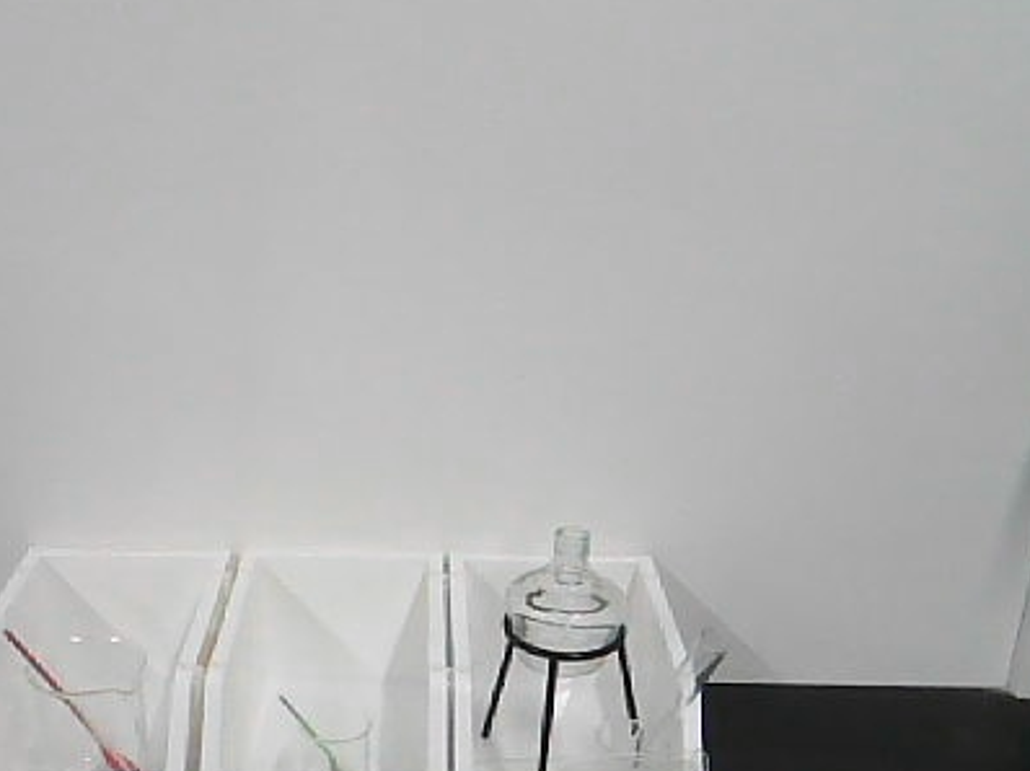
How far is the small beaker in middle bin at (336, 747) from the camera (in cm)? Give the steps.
True size ≈ 5.8 cm
Edges: (296, 747), (376, 747)
Size in the image = 376 - 296 = 80 px
Focal length ≈ 1270 px
Depth = focal length * true size / size in the image = 1270 * 5.8 / 80 = 92.1 cm
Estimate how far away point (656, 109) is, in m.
0.840
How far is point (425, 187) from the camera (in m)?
0.860
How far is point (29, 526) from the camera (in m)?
0.966
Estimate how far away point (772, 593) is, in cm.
97.8
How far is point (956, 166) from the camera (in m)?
0.852
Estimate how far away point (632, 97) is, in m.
0.838
